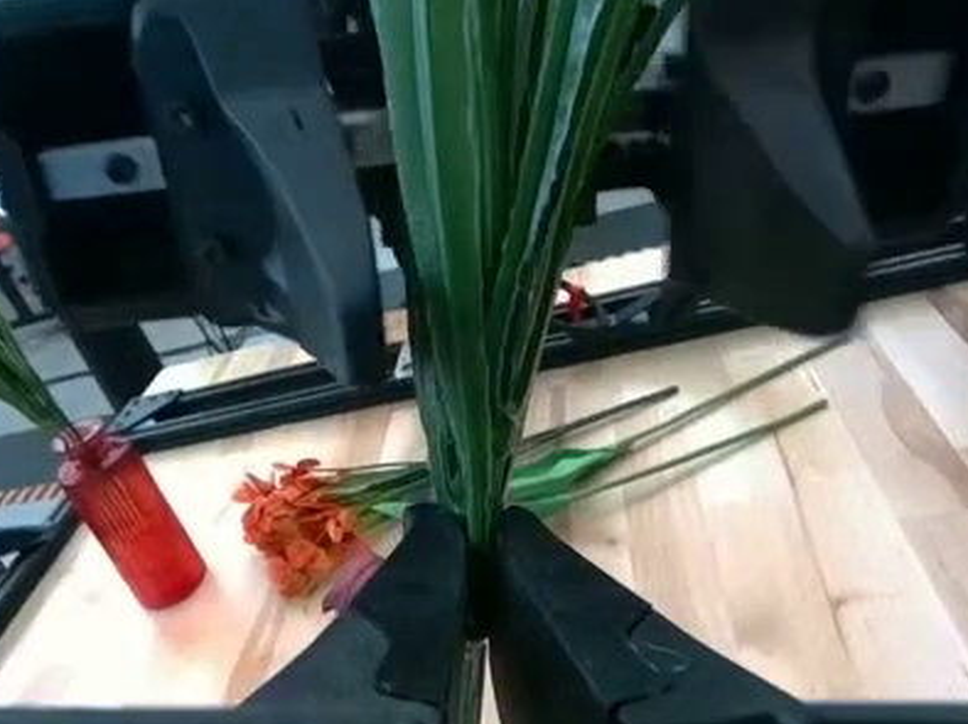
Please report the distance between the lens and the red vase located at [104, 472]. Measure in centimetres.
The red vase located at [104, 472] sits about 49.9 centimetres away.
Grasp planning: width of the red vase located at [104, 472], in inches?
1.9 inches or so.
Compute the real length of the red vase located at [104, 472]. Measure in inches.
Around 5.3 inches long.
